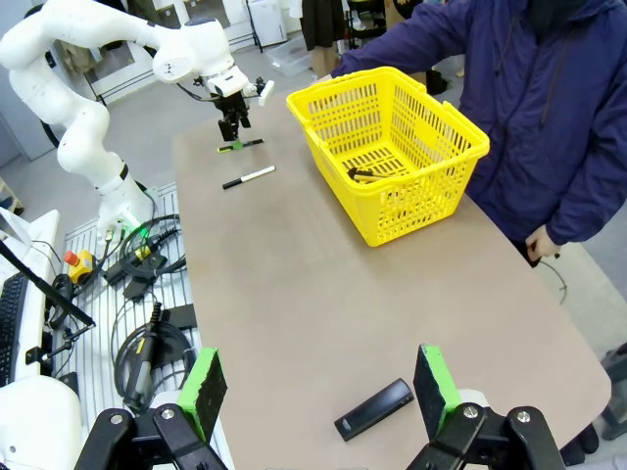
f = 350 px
Can you see whether point (167, 117) or point (144, 243) is farther from the camera?
Answer:
point (167, 117)
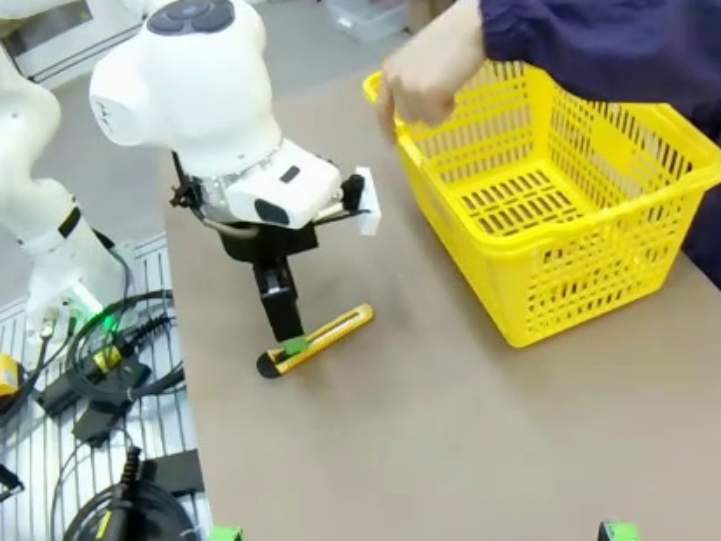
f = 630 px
Can you see whether point (147, 220) or point (344, 248) is farther from the camera?
Answer:
point (147, 220)
